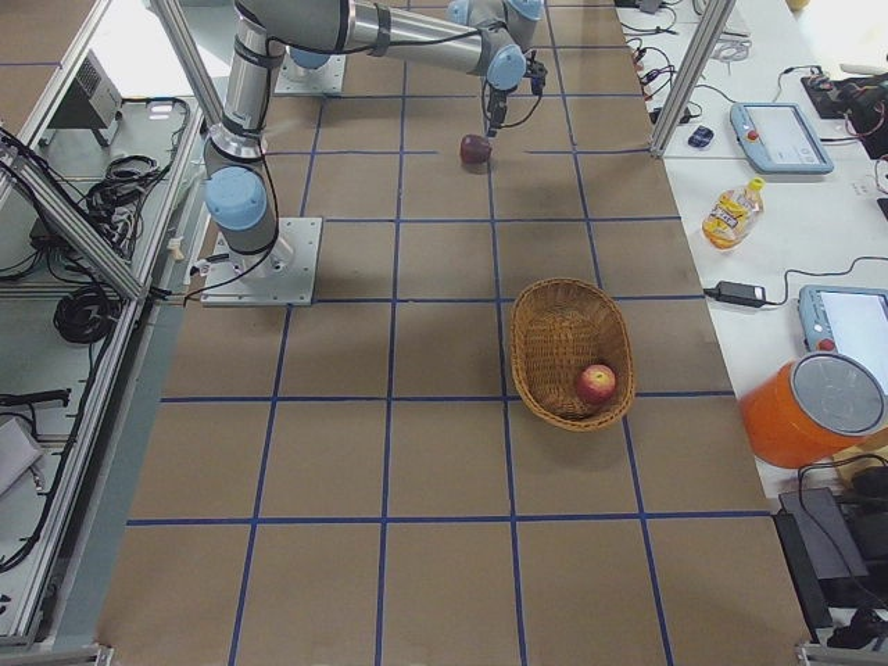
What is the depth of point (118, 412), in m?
1.900
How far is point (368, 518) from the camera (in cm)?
94.9
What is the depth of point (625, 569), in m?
0.902
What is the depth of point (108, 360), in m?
1.849
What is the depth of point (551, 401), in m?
1.038
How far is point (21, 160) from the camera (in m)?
1.432
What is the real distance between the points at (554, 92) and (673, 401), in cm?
101.1
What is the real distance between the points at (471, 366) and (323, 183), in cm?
65.8
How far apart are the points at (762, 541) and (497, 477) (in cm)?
48.6
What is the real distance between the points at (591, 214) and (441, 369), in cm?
57.9
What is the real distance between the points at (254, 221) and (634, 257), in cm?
87.5
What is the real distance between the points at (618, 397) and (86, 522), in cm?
177.5
